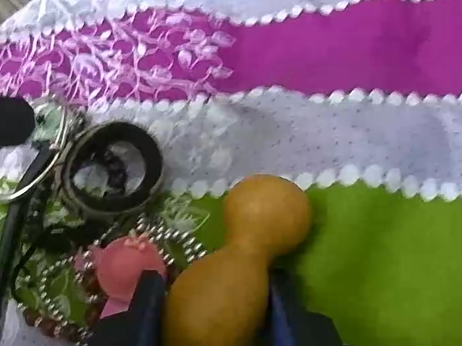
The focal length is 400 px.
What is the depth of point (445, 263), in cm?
11.6
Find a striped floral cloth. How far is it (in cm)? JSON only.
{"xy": [376, 57], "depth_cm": 16.5}
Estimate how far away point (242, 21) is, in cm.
20.6
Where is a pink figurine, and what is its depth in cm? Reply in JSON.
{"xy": [130, 262], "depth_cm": 13.9}
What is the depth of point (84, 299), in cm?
14.9
